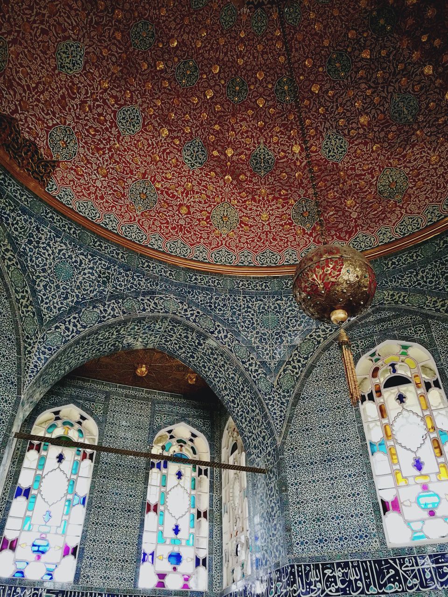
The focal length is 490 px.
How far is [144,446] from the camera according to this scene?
20.4ft

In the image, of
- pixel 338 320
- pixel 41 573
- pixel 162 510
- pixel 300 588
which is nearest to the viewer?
pixel 338 320

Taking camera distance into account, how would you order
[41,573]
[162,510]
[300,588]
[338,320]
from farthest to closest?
[162,510], [41,573], [300,588], [338,320]

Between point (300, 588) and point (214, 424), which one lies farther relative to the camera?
point (214, 424)

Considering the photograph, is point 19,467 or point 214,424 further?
point 214,424

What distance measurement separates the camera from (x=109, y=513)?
5582 millimetres

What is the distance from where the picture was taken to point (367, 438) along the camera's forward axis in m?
4.75

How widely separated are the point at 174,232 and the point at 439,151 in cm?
293

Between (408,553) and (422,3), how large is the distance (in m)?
4.73

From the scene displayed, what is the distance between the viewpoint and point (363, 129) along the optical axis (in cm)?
519

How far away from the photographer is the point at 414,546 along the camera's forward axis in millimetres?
3969

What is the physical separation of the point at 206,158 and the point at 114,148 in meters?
0.99

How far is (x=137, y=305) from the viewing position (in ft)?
17.2

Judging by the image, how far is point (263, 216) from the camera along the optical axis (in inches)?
224

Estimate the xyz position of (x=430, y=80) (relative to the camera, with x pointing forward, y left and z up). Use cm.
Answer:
(477, -201, 212)

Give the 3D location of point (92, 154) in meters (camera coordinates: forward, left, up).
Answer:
(5.05, 1.36, 1.48)

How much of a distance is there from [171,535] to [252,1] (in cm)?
578

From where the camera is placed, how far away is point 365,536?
13.9 ft

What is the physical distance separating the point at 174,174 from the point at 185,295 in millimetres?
1333

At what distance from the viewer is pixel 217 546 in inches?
227

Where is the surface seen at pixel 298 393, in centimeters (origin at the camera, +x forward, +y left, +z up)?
(526, -80, -102)

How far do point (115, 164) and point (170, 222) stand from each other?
86 cm
